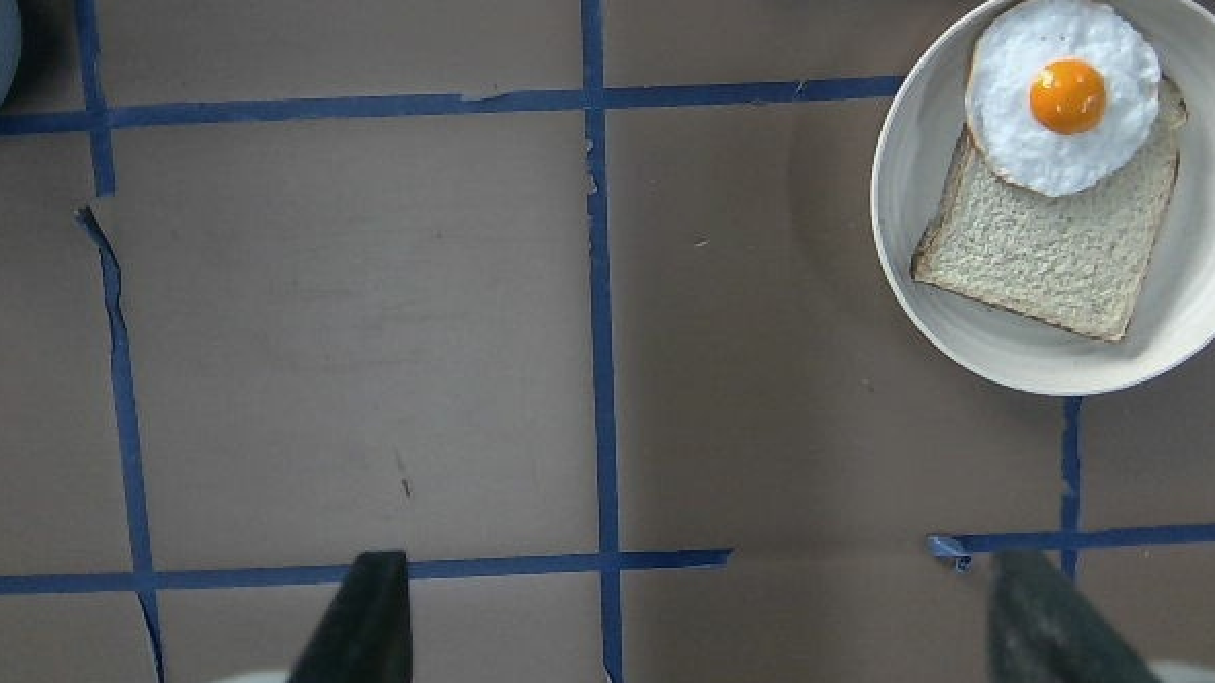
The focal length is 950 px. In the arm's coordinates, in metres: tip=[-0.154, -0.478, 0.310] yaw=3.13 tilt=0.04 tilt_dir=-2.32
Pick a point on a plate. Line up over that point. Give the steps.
Plate: pixel (1211, 251)
Spot straight below the gripper: (630, 294)
Error right in the picture ≈ 0.288 m
Error up in the picture ≈ 0.017 m
Picture right, in the arm's axes = (cos(yaw), sin(yaw)) = (cos(3.13), sin(3.13)) = (-1.000, 0.012)
Picture up, in the arm's axes = (-sin(yaw), cos(yaw)) = (-0.012, -1.000)
Move = error right · picture right + error up · picture up = 0.288 · (-1.000, 0.012) + 0.017 · (-0.012, -1.000) = (-0.288, -0.014) m
Goal = tip + move = (-0.154, -0.478) + (-0.288, -0.014) = (-0.442, -0.492) m
Length of the move = √((-0.288)² + (-0.014)²) = 0.288 m
Lined up to begin with (within 0.02 m)? 0.288 ≥ 0.02, so no
